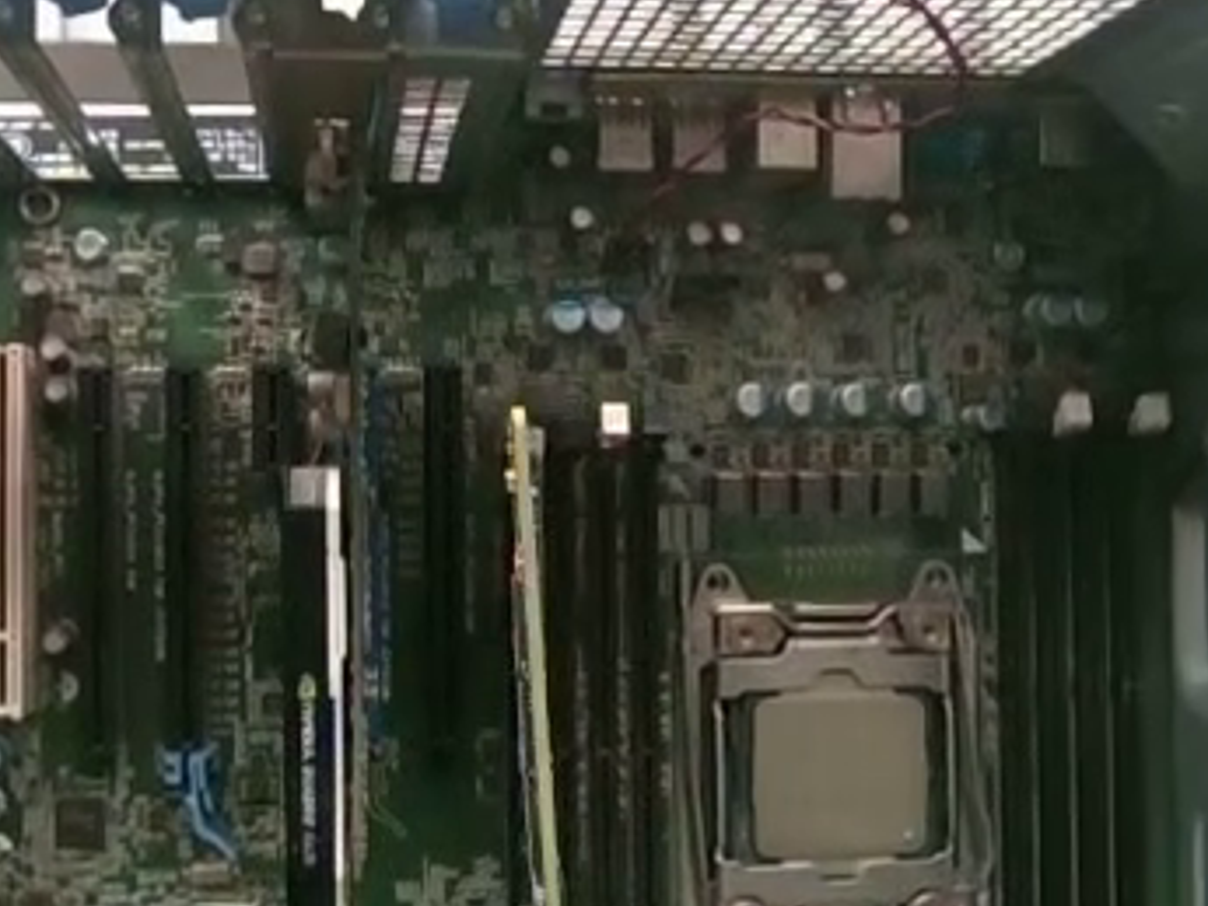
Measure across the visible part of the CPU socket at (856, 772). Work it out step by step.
Actual size ≈ 7.4 cm
Endpoints: (690, 775), (980, 770)
Size in pixels = √((980 − 690)² + (775 − 770)²) = 290 px
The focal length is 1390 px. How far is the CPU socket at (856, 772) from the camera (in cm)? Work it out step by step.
Distance from the camera = focal length × actual size / size in pixels = 1390 × 7.4 / 290 = 35.5 cm
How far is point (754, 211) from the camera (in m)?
0.347
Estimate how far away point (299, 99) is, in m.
0.256
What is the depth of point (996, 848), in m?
0.346
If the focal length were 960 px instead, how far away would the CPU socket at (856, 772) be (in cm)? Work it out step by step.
Distance from the camera = focal length × actual size / size in pixels = 960 × 7.4 / 290 = 24.5 cm
